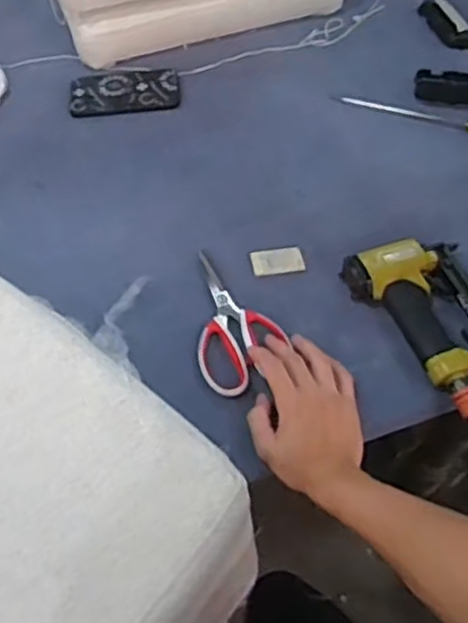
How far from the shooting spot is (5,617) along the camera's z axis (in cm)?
59.0

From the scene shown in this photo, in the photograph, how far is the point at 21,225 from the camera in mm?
916

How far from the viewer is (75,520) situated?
2.080ft

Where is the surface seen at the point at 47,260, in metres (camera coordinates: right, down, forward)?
(-0.236, -0.064, 0.877)

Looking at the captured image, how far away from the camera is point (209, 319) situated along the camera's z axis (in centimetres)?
82.8

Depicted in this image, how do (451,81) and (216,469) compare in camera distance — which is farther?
(451,81)

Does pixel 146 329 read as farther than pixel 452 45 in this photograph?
No

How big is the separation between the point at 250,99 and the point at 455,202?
0.338 metres

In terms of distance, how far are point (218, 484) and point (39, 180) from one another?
527mm

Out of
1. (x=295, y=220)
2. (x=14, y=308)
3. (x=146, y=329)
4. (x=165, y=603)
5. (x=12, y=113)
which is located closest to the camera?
(x=165, y=603)

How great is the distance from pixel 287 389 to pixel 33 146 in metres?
0.534

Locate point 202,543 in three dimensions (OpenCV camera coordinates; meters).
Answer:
(-0.028, 0.194, 0.625)

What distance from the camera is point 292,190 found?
0.959m

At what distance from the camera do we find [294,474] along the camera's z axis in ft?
2.380

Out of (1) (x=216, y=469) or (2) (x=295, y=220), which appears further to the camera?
(2) (x=295, y=220)

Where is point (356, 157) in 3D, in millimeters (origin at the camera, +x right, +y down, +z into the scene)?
(170, -217, 991)

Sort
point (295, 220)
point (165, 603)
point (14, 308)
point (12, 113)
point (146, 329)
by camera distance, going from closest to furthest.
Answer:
1. point (165, 603)
2. point (14, 308)
3. point (146, 329)
4. point (295, 220)
5. point (12, 113)

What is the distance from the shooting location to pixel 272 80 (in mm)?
1080

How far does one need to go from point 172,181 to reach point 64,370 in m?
0.361

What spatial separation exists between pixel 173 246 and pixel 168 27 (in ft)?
1.322

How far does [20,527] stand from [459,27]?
0.972m

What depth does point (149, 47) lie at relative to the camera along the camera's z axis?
1076mm

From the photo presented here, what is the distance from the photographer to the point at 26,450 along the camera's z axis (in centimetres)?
66.1
